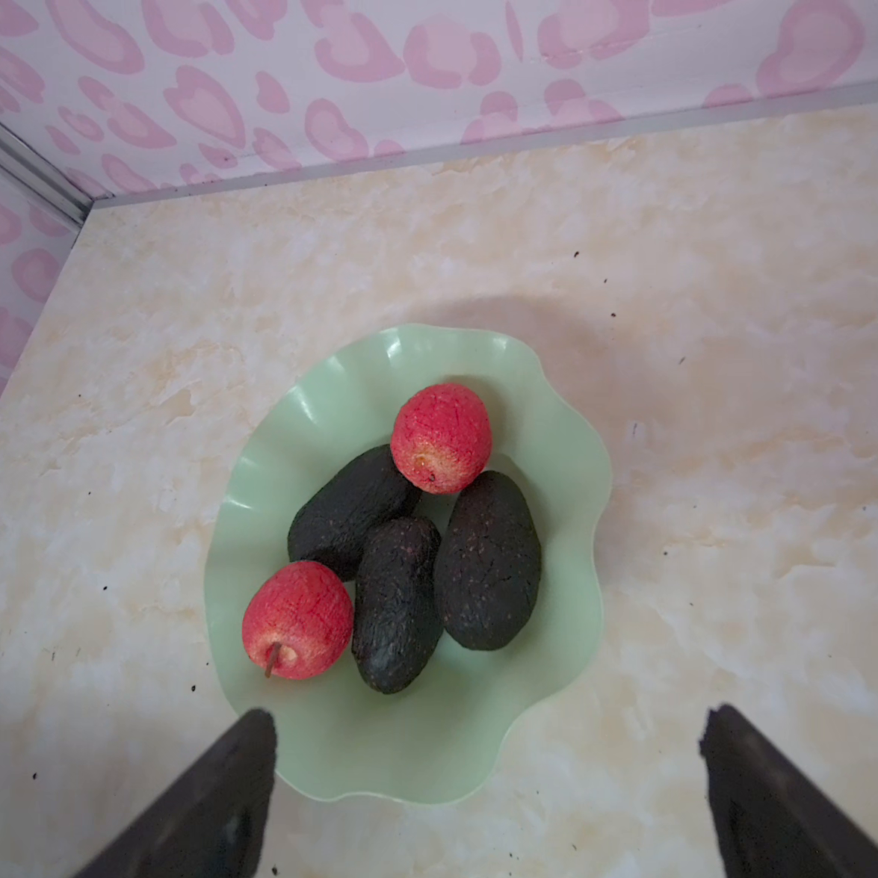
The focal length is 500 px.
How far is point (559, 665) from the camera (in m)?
0.22
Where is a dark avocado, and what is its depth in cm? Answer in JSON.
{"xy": [396, 618], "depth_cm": 25.4}
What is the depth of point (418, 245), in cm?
40.0
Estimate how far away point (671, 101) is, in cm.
37.8
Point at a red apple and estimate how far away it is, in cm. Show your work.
Location: (297, 630)
Edge pixels: (264, 584), (334, 662)
Span in pixels = sqrt((334 - 264)**2 + (662 - 584)**2) = 105 px
True span ~ 5.0 cm
Depth = focal length * true span / span in pixels = 500 * 5.0 / 105 = 23.8 cm
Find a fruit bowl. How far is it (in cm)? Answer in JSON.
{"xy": [411, 745], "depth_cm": 23.3}
